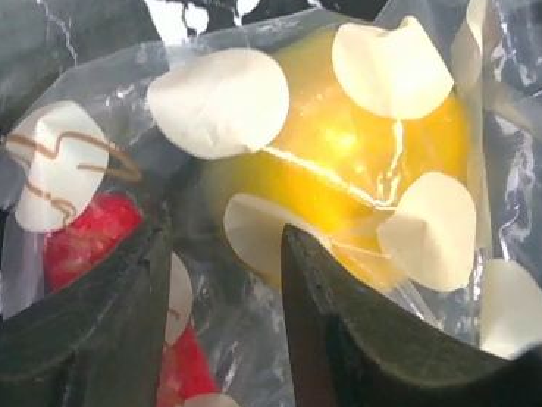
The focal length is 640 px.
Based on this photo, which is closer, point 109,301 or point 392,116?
point 109,301

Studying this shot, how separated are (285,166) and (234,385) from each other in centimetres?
5.0

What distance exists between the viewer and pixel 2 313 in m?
0.158

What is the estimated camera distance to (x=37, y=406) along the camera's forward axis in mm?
53

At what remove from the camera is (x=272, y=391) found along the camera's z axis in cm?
14.2

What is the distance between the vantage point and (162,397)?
0.139m

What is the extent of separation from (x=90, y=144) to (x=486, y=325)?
9.7 centimetres

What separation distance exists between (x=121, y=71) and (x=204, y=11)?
0.037m

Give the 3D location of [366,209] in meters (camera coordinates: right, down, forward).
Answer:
(0.019, 0.001, 0.132)

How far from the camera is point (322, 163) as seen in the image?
0.128 m

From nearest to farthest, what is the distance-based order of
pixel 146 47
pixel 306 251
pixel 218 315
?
pixel 306 251
pixel 218 315
pixel 146 47

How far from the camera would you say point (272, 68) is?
12.9cm

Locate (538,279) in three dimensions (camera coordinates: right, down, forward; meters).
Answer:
(0.065, 0.018, 0.160)

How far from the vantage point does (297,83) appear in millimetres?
131

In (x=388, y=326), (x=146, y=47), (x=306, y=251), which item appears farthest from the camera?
(x=146, y=47)

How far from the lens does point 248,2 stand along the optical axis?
0.185 metres

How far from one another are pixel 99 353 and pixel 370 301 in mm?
41

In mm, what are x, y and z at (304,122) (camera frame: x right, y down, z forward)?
(7, -16, 129)

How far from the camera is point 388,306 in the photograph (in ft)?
0.311

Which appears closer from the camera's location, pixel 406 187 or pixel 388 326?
pixel 388 326

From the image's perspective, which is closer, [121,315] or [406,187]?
[121,315]

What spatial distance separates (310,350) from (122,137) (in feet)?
0.188
